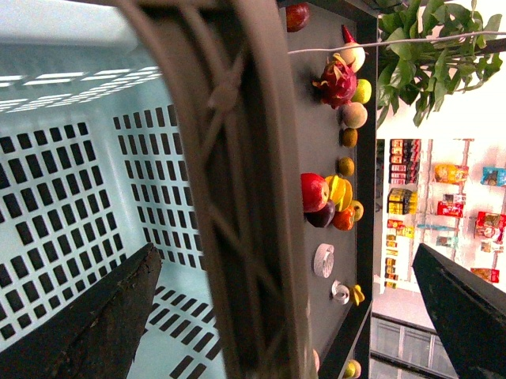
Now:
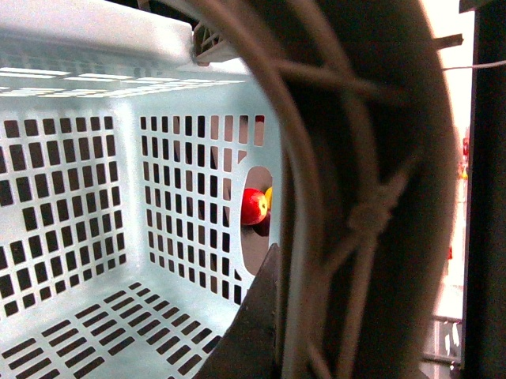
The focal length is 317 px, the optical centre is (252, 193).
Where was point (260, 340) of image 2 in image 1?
moved
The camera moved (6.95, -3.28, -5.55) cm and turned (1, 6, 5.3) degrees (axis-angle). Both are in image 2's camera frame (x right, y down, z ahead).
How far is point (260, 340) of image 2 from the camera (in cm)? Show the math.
Match in image 1: it moved, so can't triangulate
Depth ≈ 7.0 cm
